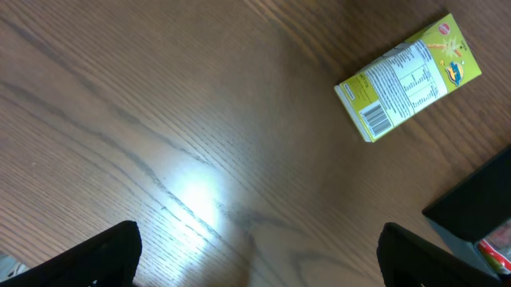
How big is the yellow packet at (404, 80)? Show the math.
Real size: about 15.1 cm
Opposite edges: (350, 115), (465, 42)
Apparent size = sqrt((465 - 350)^2 + (115 - 42)^2) = 136 px
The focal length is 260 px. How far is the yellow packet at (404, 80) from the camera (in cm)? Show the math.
Distance = focal length * real size / apparent size = 260 * 15.1 / 136 = 28.9 cm
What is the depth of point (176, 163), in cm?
33.1
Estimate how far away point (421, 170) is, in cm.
33.6
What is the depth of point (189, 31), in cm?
31.1
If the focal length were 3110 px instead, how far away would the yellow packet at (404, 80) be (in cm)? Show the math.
Distance = focal length * real size / apparent size = 3110 * 15.1 / 136 = 345.3 cm
